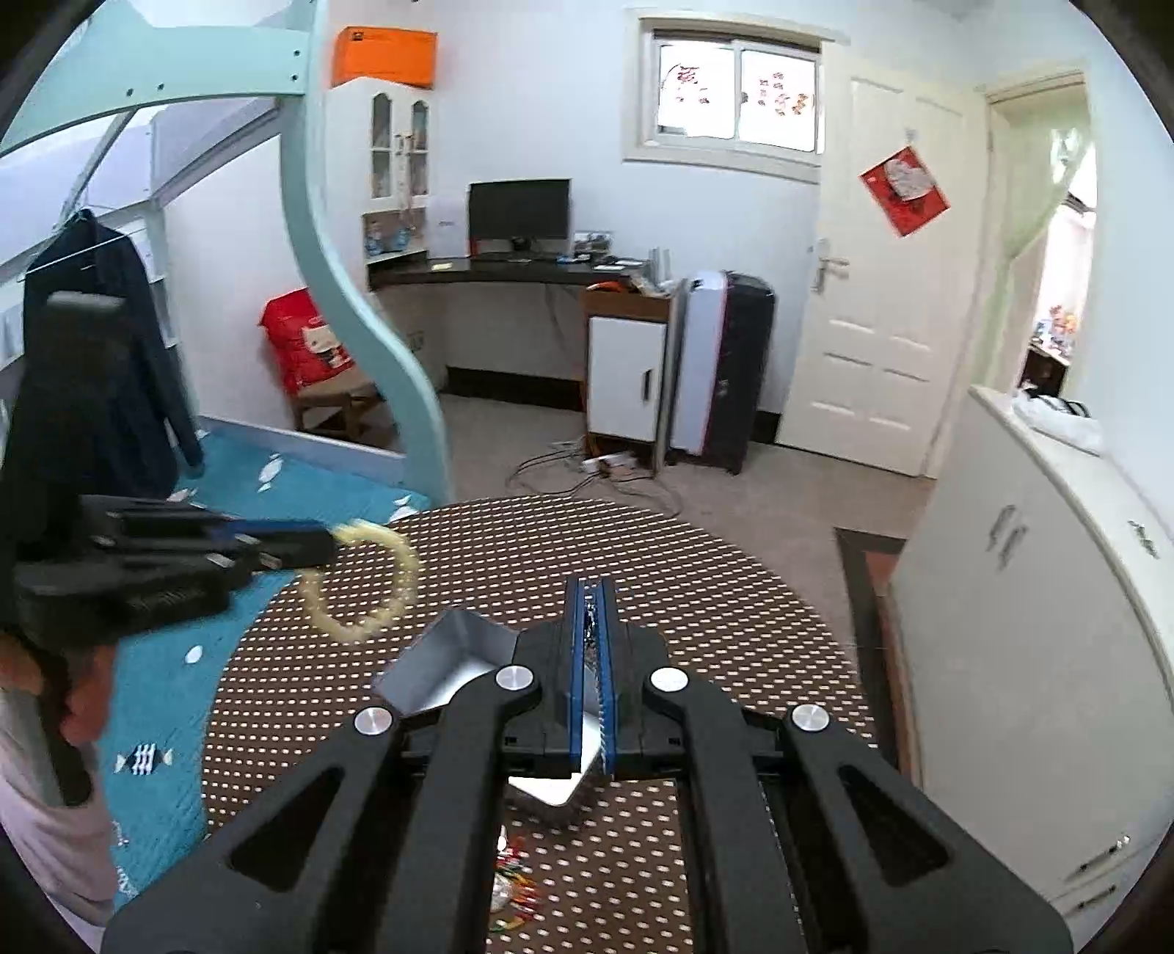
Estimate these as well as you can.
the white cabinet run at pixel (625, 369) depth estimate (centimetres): 161.3
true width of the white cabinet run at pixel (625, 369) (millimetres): 272
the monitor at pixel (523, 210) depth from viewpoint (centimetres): 185.5
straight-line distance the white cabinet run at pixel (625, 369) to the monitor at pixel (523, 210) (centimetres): 100.1
